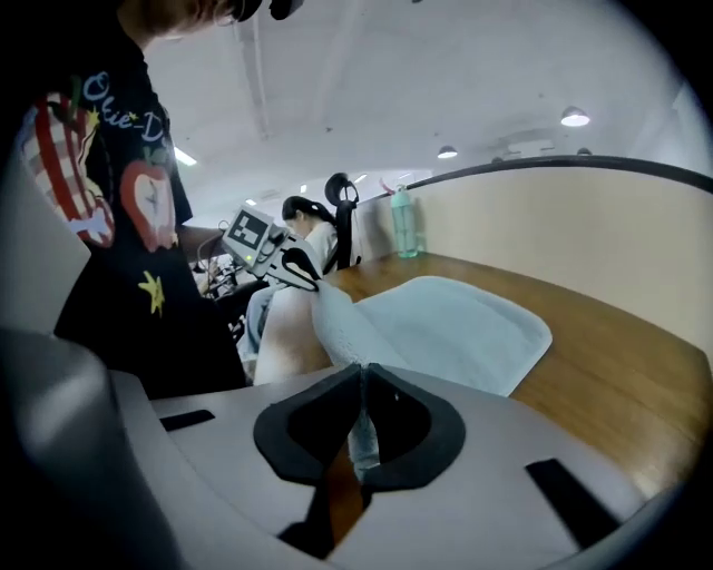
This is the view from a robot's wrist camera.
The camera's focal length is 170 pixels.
### I need to know if the point at <329, 180> is closer than 1 metre to the camera. Write 1 for yes and 0 for no.
1

### which of the point at <466, 197> and the point at <513, 321> does the camera see from farther away
Reply in plain English.
I'd go with the point at <466, 197>.

### What's nearer the camera in this picture, the point at <338, 185> or the point at <318, 172>? Reply in plain English.
The nearer one is the point at <338, 185>.

### For the point at <276, 300> and the point at <369, 177>, whose distance to the camera is larger? Reply in plain English.
It's the point at <369, 177>.

### Find the real distance, not the image one, between the point at <513, 321> and the point at <466, 197>. [metres] Reply in plain English.
Looks like 0.391 metres.

### What distance is there between the point at <329, 180> and the point at <318, 172> in metres? Reply in plain English.
About 3.751 metres.

